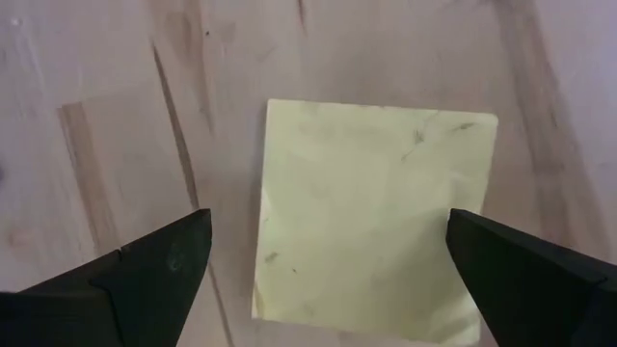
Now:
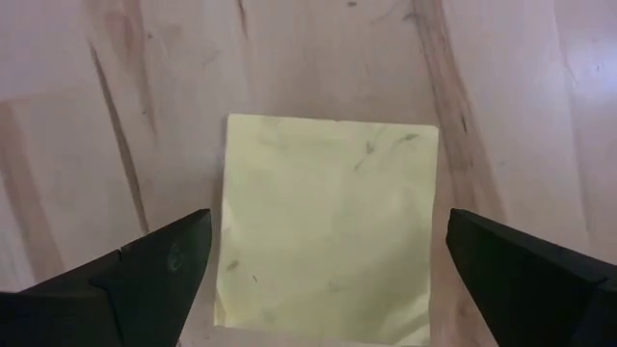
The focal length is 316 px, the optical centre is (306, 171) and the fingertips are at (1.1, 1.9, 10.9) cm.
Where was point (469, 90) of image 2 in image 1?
[560, 79]
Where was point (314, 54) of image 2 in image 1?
[376, 44]
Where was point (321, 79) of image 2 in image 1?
[382, 70]
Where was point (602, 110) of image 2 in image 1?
out of view
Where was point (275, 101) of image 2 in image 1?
[329, 92]
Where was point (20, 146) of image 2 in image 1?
[90, 145]
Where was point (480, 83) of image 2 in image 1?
[575, 70]
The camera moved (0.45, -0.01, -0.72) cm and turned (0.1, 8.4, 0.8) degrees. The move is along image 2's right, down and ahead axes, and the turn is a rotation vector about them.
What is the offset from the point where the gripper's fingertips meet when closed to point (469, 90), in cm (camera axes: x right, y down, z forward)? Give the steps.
Match in image 1: (560, 79)
Lens distortion: small
Without the rotation = (560, 79) rotated by (-0.1, -8.4, -0.8) degrees = (490, 86)
Shift in x = 490 - 469 = 21 px
Pixels from centre = 490 - 306 = 184 px
Depth = (focal length * move right - pixels from centre * move ahead) / shift = (316 * 0.45 - 184 * (-0.72)) / 21 = (142.2 - (-132.48)) / 21 = 274.68 / 21 = 13.1 cm
Right of the camera = (x - centre x) * depth / focal length = (469 - 306) * 13.1 / 316 = 6.8 cm
Down from the camera = (y - centre y) * depth / focal length = (90 - 171) * 13.1 / 316 = -3.4 cm
From the fingertips = (right, down, depth) - fingertips = (6.8, -3.4, 13.1) - (1.1, 1.9, 10.9) = (5.7, -5.3, 2.2) cm
Is that point where the fingertips would close? no
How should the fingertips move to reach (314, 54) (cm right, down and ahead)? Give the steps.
Match in image 1: (376, 44)
Lens distortion: small
Without the rotation = (376, 44) rotated by (-0.1, -8.4, -0.8) degrees = (327, 47)
Shift in x = 327 - 314 = 13 px
Pixels from centre = 327 - 306 = 21 px
Depth = (focal length * move right - pixels from centre * move ahead) / shift = (316 * 0.45 - 21 * (-0.72)) / 13 = (142.2 - (-15.12)) / 13 = 157.32 / 13 = 12.1 cm
Right of the camera = (x - centre x) * depth / focal length = (314 - 306) * 12.1 / 316 = 0.3 cm
Down from the camera = (y - centre y) * depth / focal length = (54 - 171) * 12.1 / 316 = -4.5 cm
From the fingertips = (right, down, depth) - fingertips = (0.3, -4.5, 12.1) - (1.1, 1.9, 10.9) = (-0.8, -6.4, 1.2) cm
Is that point where the fingertips would close? no
